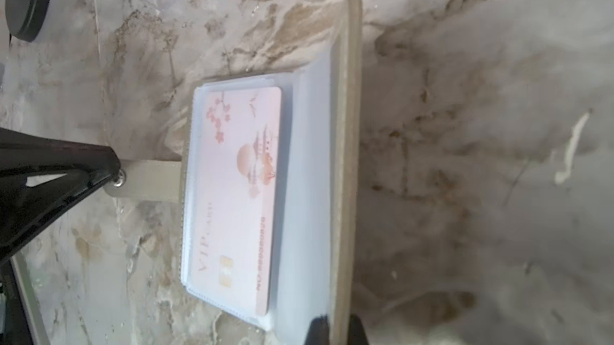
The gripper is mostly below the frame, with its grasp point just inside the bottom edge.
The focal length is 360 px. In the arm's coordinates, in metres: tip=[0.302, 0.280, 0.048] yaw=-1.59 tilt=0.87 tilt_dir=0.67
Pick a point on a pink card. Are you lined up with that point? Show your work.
Pink card: pixel (238, 154)
Where the gripper would land if lowered vertically: (395, 306)
Gap right in the picture ≈ -0.067 m
Gap up in the picture ≈ 0.051 m
Picture right, in the arm's axes = (cos(yaw), sin(yaw)) = (cos(-1.59), sin(-1.59)) = (-0.019, -1.000)
Picture up, in the arm's axes = (-sin(yaw), cos(yaw)) = (1.000, -0.019)
Move = gap right * picture right + gap up * picture up = -0.067 * (-0.019, -1.000) + 0.051 * (1.000, -0.019) = (0.052, 0.066) m
New position = tip + move = (0.302, 0.280) + (0.052, 0.066) = (0.354, 0.346) m
Distance to move = sqrt(0.052^2 + 0.066^2) = 0.084 m
Lined up (within 0.02 m)? 0.084 >= 0.02, so no
